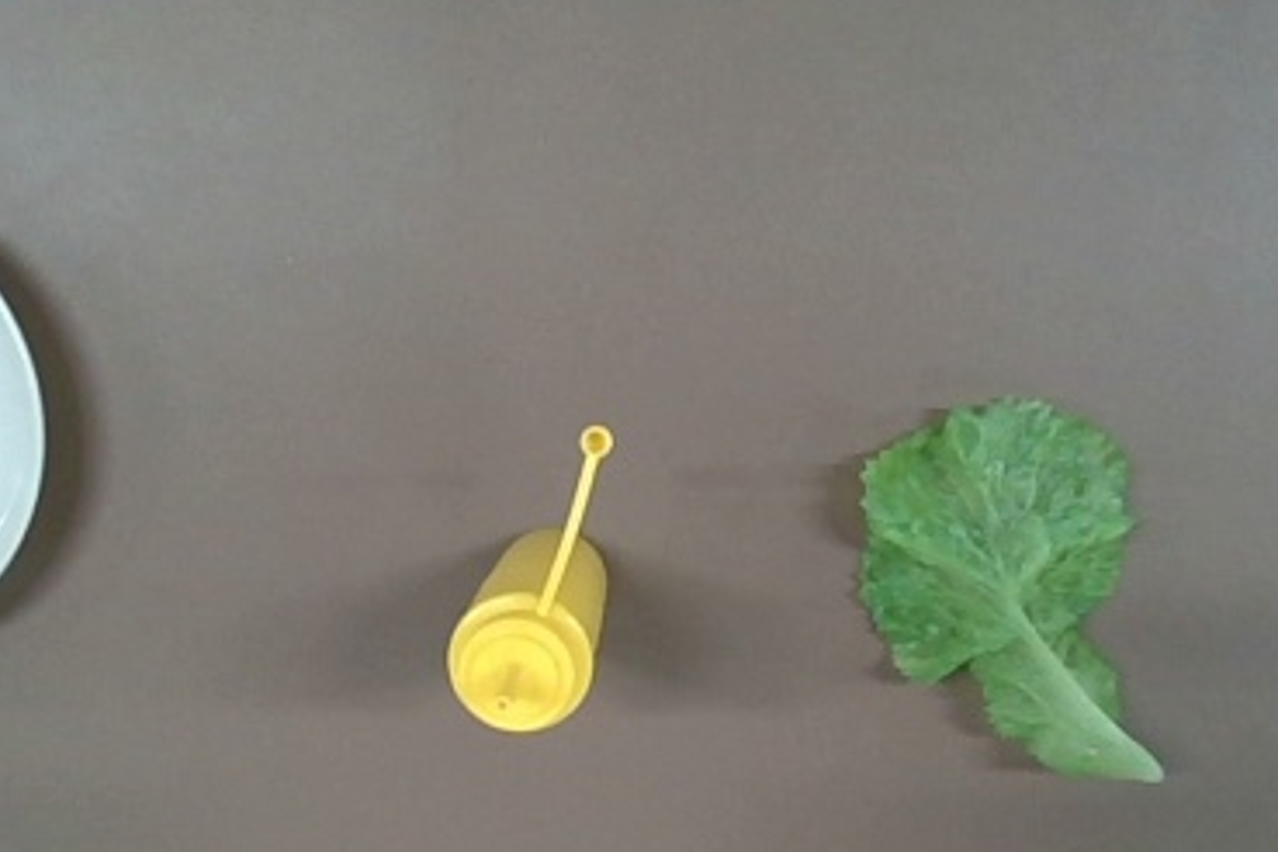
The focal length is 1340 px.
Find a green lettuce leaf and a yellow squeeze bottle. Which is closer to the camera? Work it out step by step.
Green lettuce leaf: pixel (999, 521), depth ≈ 54.2 cm
Yellow squeeze bottle: pixel (521, 652), depth ≈ 42.7 cm
Comparison: 42.7 < 54.2
Closer: yellow squeeze bottle
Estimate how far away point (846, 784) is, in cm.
59.2
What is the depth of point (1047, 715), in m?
0.549
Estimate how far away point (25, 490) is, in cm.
55.7
